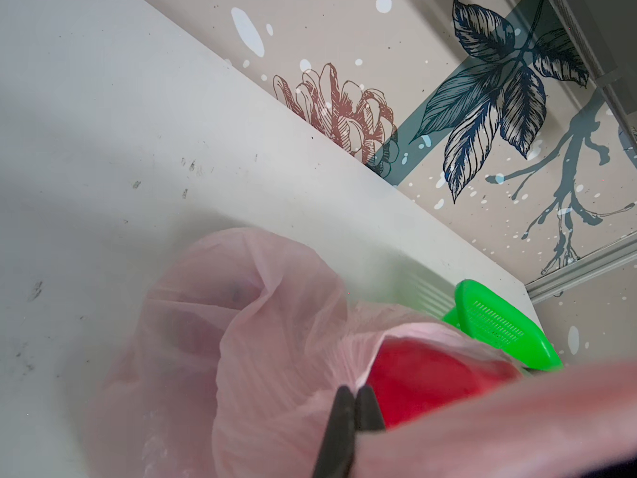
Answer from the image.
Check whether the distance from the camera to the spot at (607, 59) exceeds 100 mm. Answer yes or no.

yes

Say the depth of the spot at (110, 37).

363 mm

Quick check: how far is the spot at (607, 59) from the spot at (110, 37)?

543 mm

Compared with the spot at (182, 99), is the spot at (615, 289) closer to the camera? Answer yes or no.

no

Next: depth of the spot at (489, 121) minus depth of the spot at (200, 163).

188 mm

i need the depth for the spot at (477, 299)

417 mm

